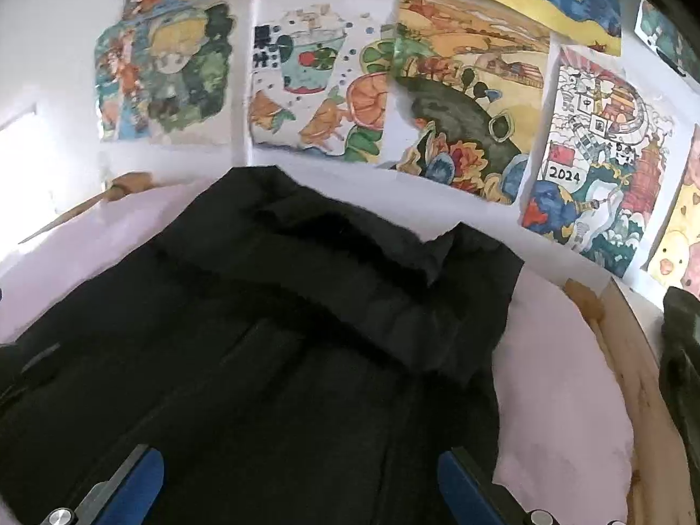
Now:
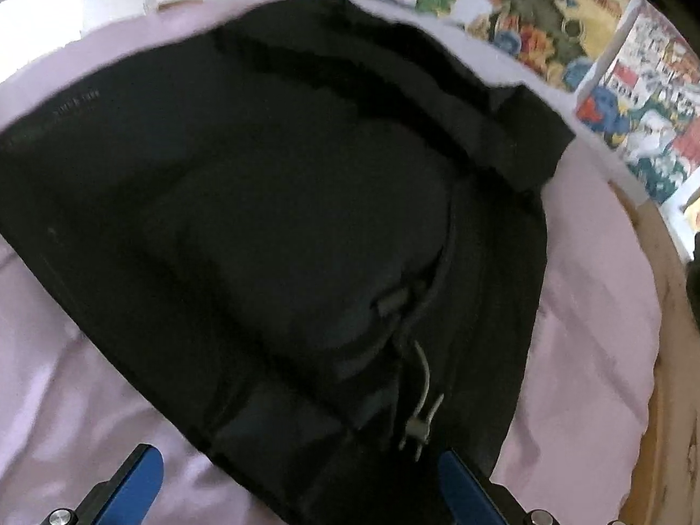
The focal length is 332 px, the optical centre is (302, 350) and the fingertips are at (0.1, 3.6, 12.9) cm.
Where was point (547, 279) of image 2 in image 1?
[498, 473]
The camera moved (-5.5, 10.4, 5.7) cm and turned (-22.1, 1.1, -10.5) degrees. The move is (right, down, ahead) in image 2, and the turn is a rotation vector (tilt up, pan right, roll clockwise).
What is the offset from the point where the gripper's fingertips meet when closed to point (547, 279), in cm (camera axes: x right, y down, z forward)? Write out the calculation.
Same point in image 1: (498, 473)
Lens distortion: too large to triangulate
Depth ≈ 21.4 cm
Right of the camera ≈ 20.3 cm
Down from the camera ≈ -5.8 cm
Offset = (right, down, depth) − fingertips = (20.3, -5.8, 21.4) − (0.1, 3.6, 12.9) = (20.2, -9.4, 8.5) cm
Between the fingers? no
